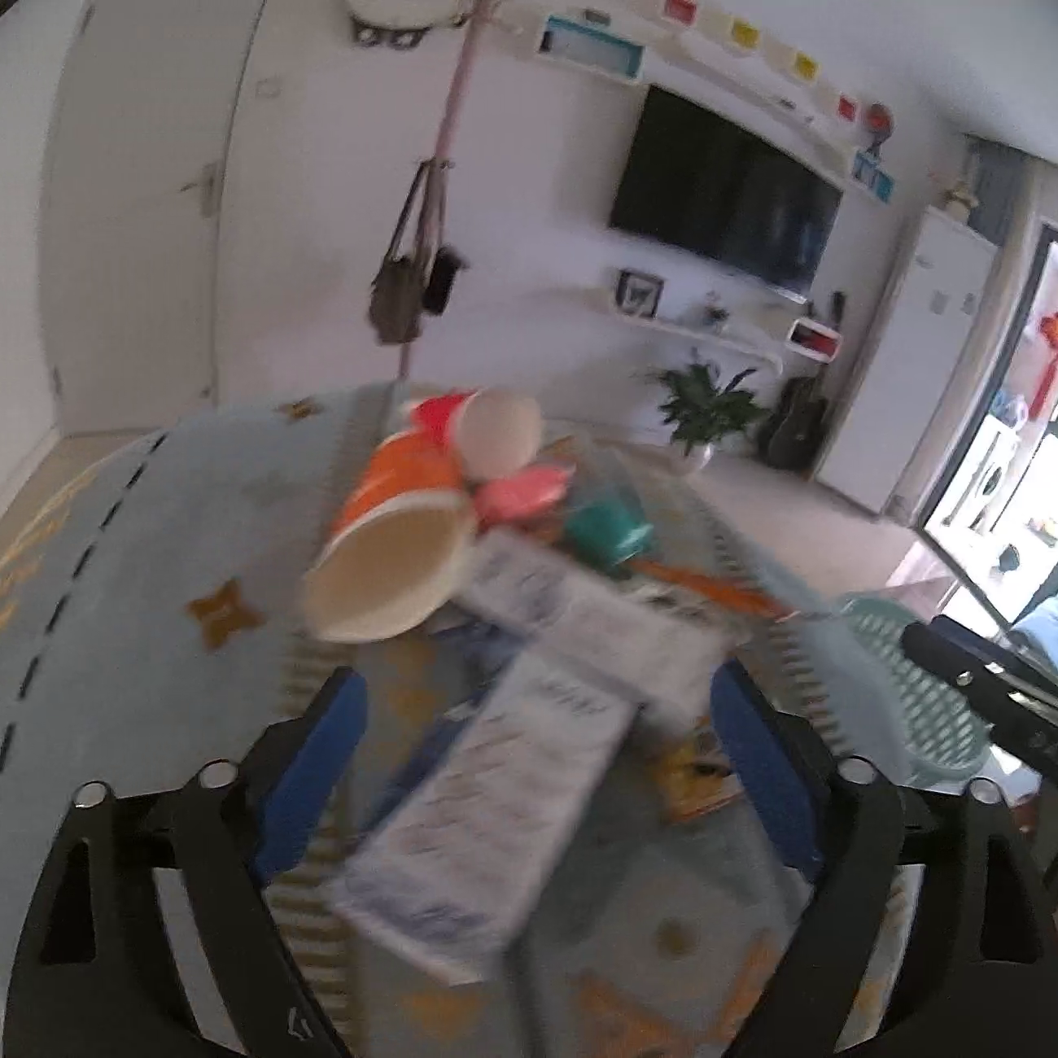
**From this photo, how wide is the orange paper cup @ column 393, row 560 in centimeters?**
5.7 cm

